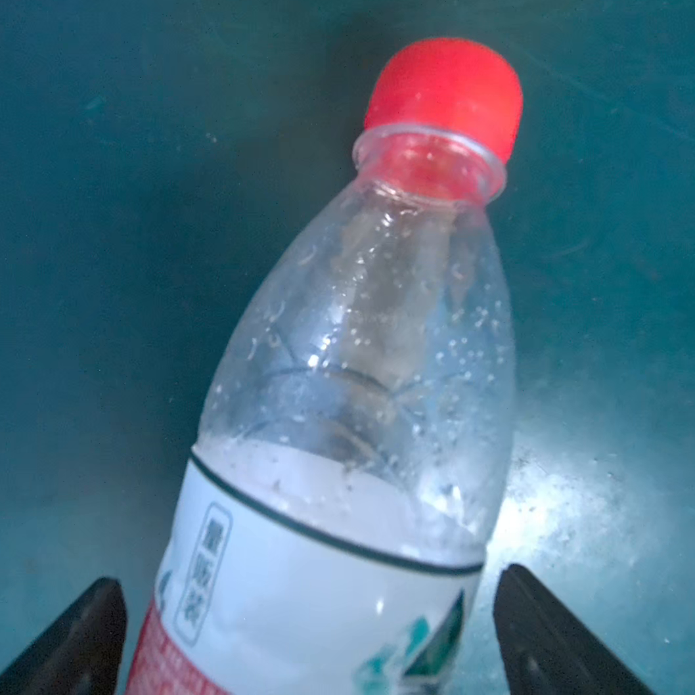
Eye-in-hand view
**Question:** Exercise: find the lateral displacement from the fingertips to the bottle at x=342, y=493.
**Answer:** Right: 0.7 centimeters

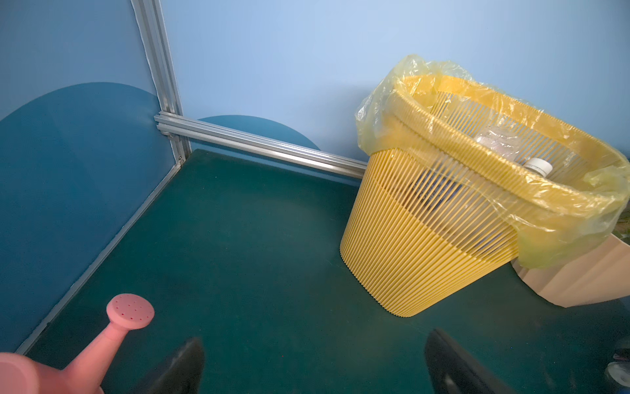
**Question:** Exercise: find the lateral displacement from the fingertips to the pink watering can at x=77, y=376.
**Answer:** Left: 21.8 centimeters

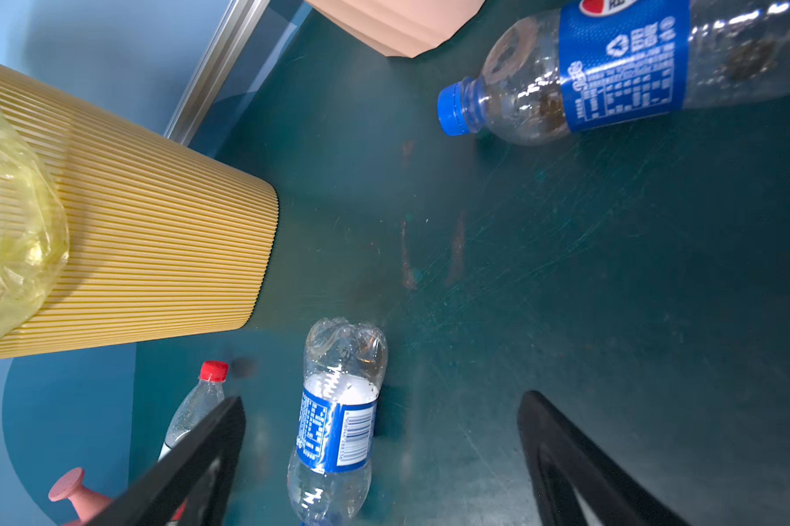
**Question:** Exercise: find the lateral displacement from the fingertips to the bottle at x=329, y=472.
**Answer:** Left: 2.6 centimeters

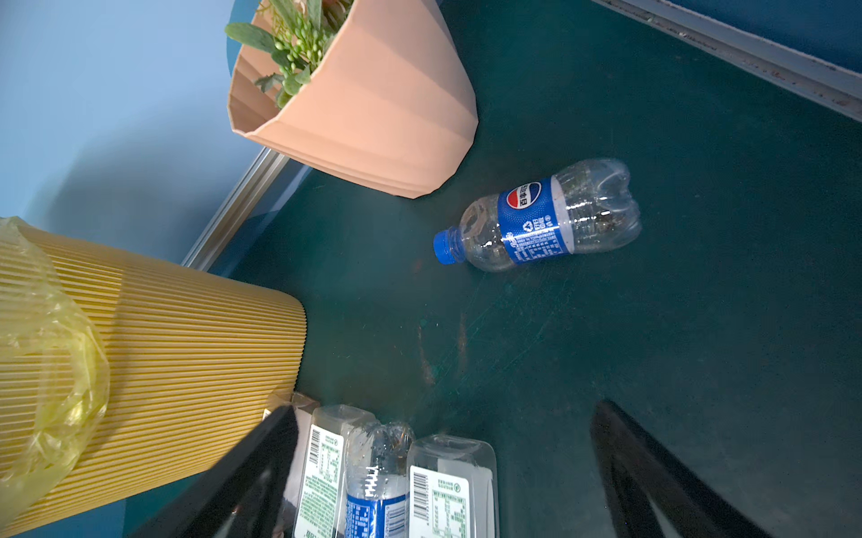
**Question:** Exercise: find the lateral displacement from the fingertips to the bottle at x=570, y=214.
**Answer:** Right: 9.4 centimeters

